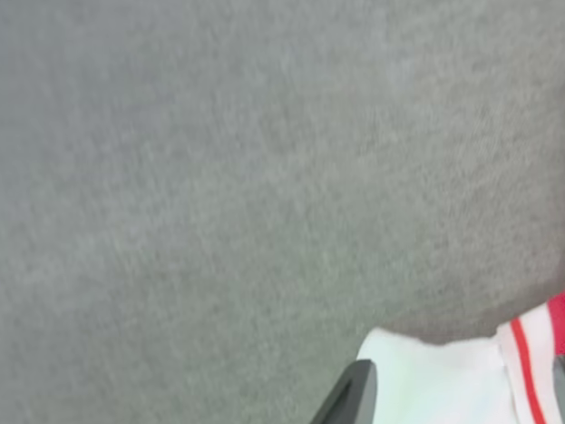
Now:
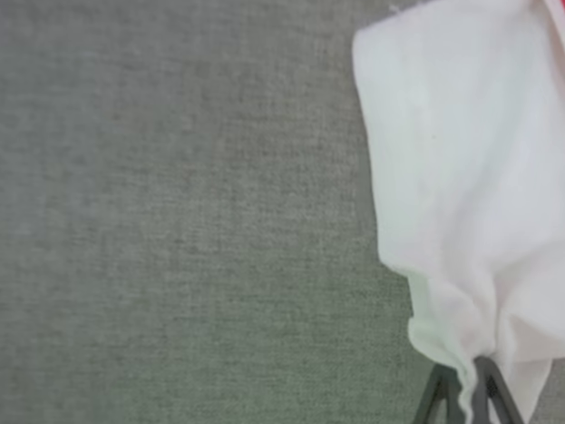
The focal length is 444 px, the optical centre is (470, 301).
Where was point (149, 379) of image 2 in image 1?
out of view
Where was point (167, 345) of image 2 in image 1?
out of view
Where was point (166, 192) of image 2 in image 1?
out of view
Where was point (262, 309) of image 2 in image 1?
out of view
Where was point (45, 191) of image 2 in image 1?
out of view
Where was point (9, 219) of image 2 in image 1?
out of view
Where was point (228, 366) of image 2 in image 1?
out of view
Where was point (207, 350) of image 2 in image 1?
out of view
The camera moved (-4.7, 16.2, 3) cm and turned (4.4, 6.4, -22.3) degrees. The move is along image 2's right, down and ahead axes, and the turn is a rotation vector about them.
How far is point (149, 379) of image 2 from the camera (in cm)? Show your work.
Same point in image 1: out of view, so can't triangulate
Depth ≈ 11.8 cm
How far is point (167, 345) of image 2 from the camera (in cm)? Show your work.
Same point in image 1: out of view, so can't triangulate
Depth ≈ 11.8 cm
